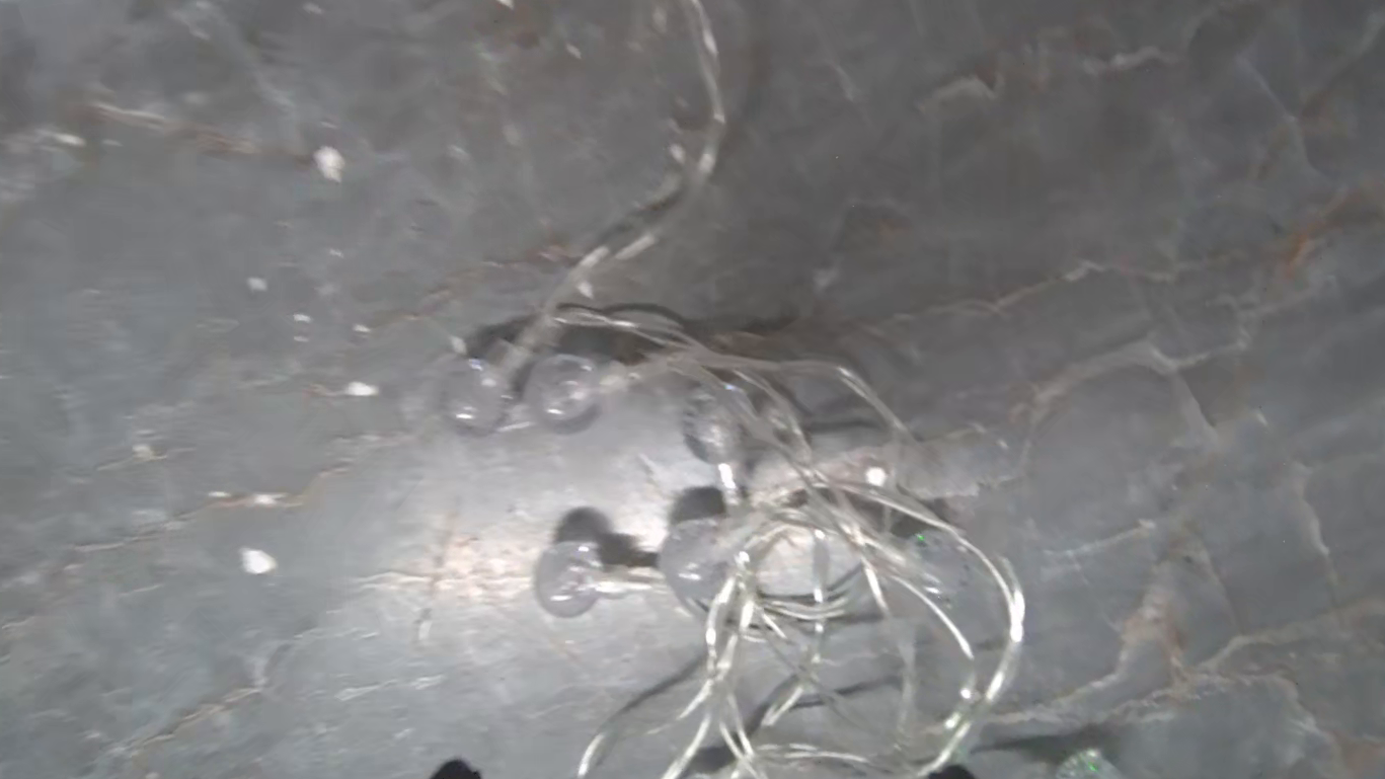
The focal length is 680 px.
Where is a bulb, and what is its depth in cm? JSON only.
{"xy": [561, 386], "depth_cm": 15.8}
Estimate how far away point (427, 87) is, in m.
0.142
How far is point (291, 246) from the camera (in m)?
0.153
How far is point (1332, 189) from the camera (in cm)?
13.8
